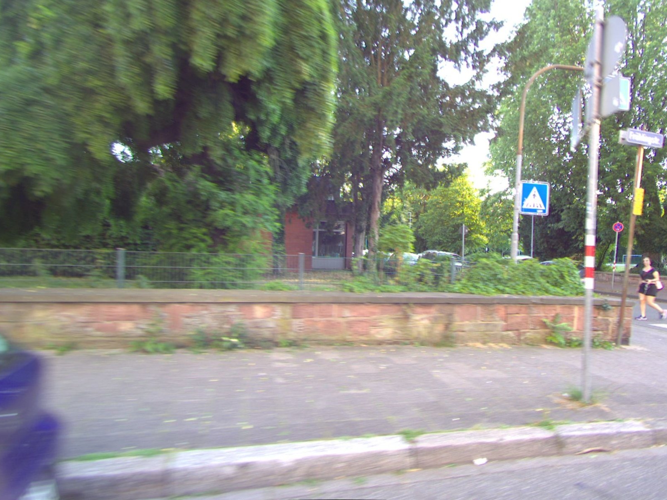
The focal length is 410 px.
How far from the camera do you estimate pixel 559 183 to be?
1104 inches

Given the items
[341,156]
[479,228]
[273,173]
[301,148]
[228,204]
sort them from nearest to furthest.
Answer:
[301,148] → [228,204] → [273,173] → [341,156] → [479,228]

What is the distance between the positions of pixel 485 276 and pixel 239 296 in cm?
406

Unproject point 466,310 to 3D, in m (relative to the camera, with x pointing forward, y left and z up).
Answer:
(6.13, -2.00, -0.87)

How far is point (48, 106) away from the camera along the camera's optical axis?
4784mm

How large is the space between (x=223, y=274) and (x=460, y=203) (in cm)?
4235

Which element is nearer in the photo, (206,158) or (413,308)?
(413,308)

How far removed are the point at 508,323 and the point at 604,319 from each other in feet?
5.57

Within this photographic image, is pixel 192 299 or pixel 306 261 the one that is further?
pixel 306 261

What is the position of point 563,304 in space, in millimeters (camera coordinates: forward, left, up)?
(6537, -3710, -840)

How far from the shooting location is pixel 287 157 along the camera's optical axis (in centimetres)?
802

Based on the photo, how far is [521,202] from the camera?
10.5m

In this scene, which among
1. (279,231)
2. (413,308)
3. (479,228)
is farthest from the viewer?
(479,228)

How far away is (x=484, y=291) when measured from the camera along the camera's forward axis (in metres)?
6.15

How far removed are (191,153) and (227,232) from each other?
1588 millimetres

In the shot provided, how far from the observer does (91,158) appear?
654cm

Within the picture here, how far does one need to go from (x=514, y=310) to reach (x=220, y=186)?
5080 mm

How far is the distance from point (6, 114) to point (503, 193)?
39912 millimetres

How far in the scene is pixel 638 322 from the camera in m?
9.47

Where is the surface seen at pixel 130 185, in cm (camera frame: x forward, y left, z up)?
(1022, 500, 152)

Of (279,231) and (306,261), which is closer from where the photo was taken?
(279,231)

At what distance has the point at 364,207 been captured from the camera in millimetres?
16452

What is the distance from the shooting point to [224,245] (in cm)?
716
